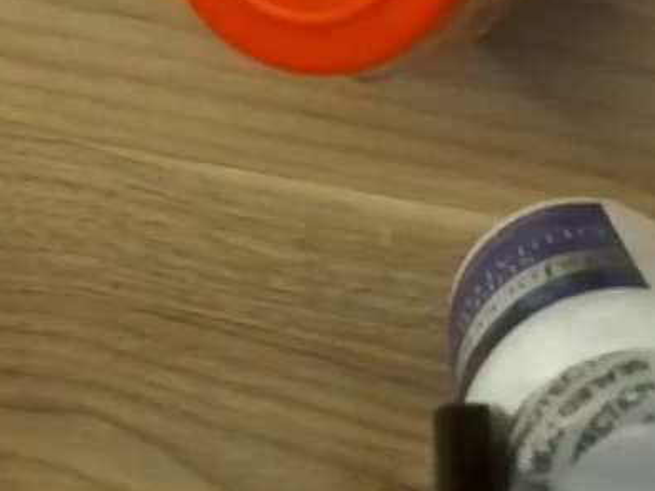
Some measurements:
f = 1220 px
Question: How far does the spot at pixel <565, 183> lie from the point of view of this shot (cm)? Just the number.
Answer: 26.2

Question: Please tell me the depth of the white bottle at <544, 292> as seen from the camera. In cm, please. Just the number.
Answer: 17.6

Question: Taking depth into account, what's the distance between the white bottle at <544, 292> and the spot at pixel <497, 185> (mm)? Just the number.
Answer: 94

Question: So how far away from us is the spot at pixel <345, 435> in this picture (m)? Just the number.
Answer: 0.298

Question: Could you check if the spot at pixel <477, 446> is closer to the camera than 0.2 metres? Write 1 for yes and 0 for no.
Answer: 1

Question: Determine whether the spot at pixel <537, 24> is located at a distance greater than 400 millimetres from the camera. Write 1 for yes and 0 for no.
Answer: 0

